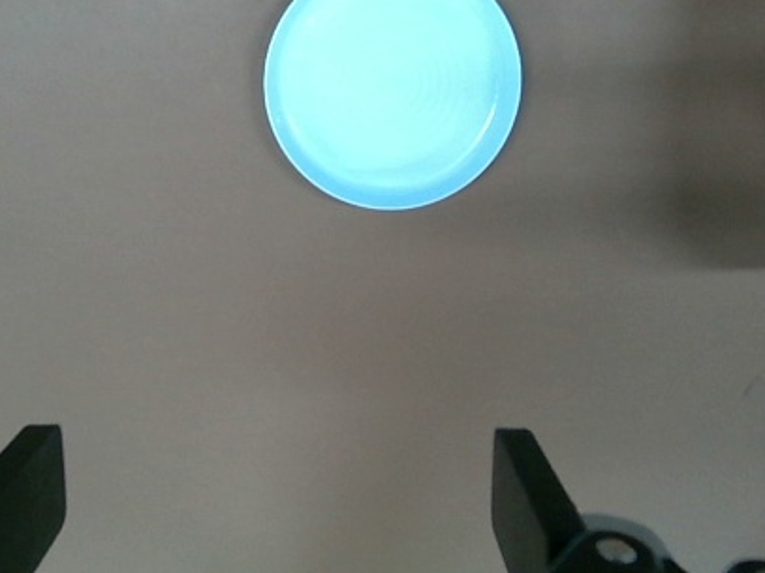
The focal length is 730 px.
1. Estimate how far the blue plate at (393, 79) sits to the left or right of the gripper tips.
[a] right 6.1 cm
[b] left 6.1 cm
[a] right 6.1 cm
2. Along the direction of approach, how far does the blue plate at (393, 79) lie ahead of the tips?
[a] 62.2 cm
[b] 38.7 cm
[b] 38.7 cm
